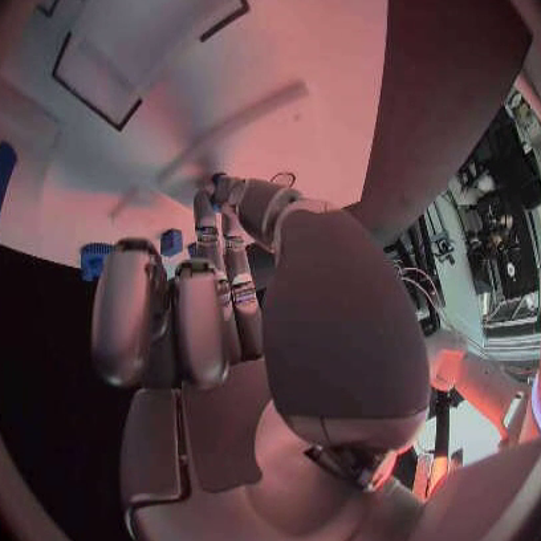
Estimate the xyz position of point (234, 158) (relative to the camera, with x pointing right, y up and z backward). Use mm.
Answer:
(-24, 59, -106)

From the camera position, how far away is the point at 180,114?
0.244 feet

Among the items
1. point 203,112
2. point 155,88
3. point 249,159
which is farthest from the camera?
point 249,159

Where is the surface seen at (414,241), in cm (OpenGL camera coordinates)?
(44.2, 6.2, -43.9)

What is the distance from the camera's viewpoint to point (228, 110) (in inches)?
3.16

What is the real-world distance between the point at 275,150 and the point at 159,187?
89mm

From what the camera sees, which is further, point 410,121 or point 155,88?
point 410,121

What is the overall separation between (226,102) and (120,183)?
0.300 ft

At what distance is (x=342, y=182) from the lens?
0.166 metres

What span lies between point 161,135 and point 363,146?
0.504 feet

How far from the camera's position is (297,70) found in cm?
6.7

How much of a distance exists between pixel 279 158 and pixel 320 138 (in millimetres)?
32

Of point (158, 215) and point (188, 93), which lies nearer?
point (188, 93)

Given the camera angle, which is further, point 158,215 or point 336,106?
point 158,215

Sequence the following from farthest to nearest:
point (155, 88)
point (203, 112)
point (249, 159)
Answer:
point (249, 159), point (203, 112), point (155, 88)

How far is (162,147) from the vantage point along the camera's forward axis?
0.088 meters

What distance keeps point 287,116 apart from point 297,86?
0.63 inches

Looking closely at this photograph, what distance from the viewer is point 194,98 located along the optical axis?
0.069 meters

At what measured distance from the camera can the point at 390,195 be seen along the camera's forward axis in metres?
0.218

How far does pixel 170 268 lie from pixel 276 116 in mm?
224

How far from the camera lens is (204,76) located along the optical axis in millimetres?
61

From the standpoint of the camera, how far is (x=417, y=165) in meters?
0.159

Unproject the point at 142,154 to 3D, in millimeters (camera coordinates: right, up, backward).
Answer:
(-81, 57, -86)
